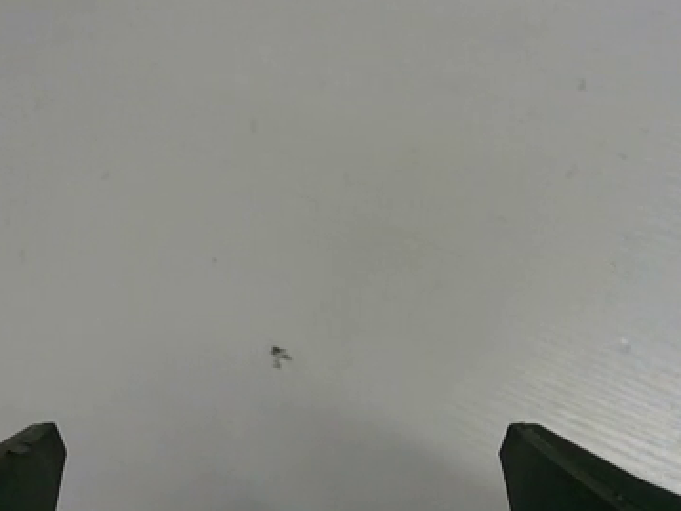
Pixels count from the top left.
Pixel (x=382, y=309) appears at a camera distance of 31.6 centimeters.
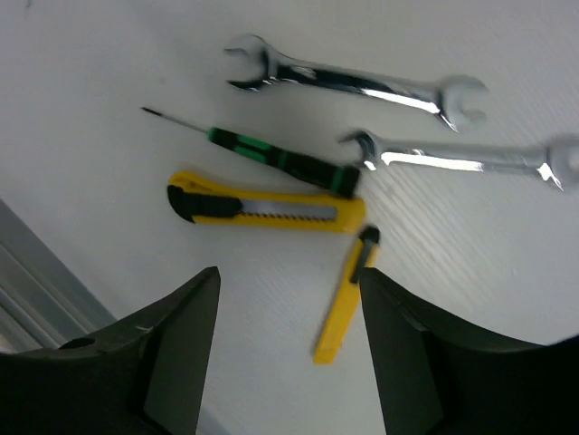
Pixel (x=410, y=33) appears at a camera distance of 20.9 centimeters.
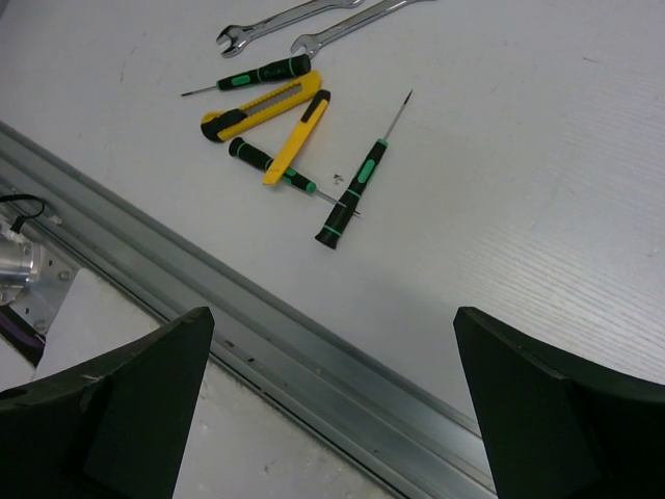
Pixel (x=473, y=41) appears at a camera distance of 32.6 centimeters.
